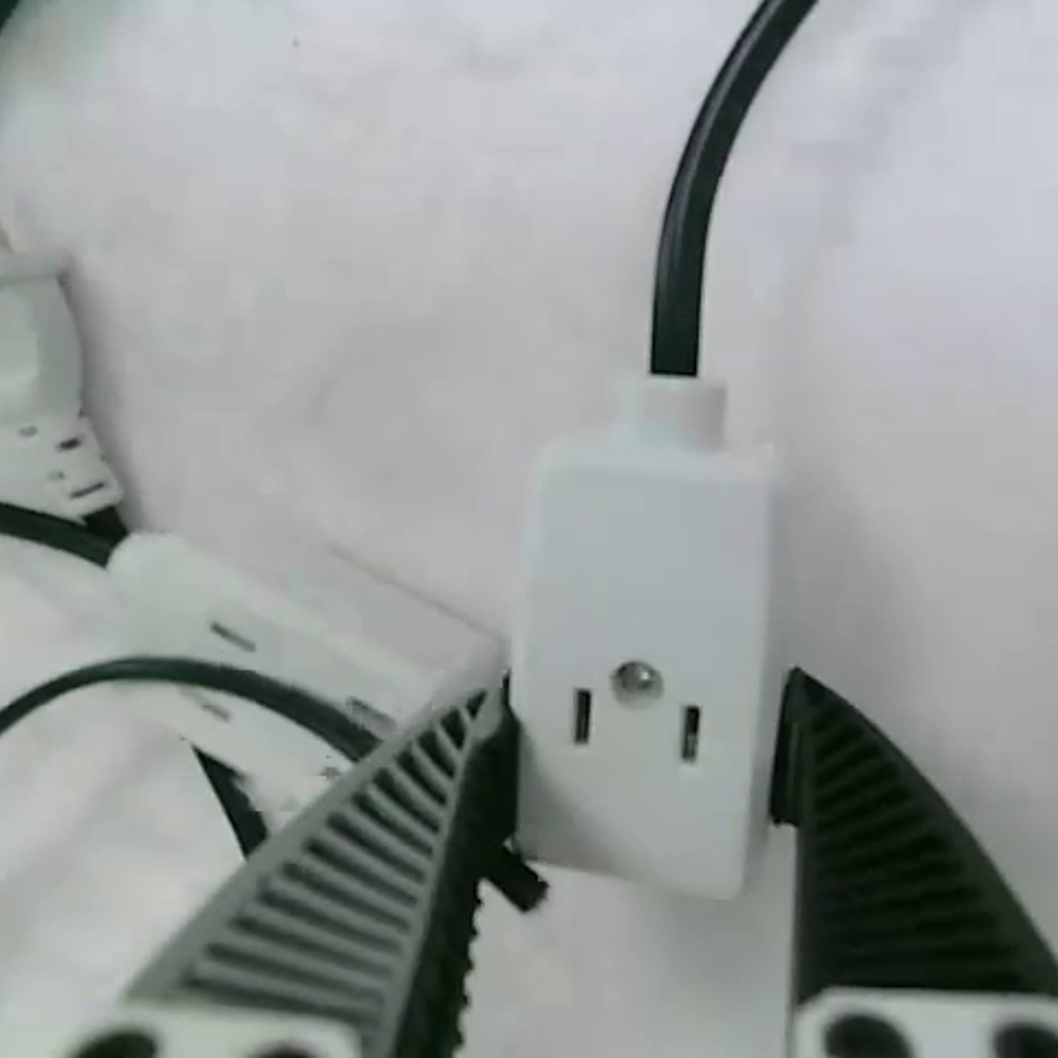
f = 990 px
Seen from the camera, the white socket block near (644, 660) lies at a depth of 0.105 meters.
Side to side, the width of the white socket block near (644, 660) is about 0.028 meters.
